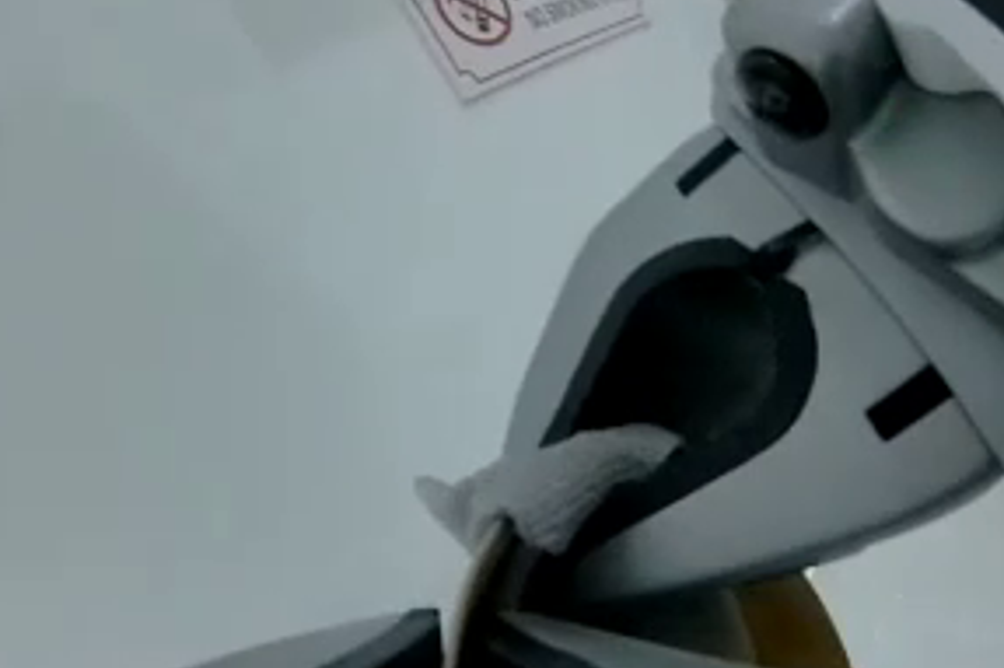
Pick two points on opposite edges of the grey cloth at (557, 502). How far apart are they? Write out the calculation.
Actual span ≈ 2.0 cm
Edges: (542, 448), (569, 542)
Apparent span = √((569 - 542)² + (542 - 448)²) = 98 px
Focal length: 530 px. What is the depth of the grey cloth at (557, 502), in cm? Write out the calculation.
Depth = focal length × actual span / apparent span = 530 × 2.0 / 98 = 10.8 cm
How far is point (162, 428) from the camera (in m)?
0.243
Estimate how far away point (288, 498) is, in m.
0.273
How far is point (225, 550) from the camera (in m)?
0.256
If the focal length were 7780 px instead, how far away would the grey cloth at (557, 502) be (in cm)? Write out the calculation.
Depth = focal length × actual span / apparent span = 7780 × 2.0 / 98 = 158.8 cm
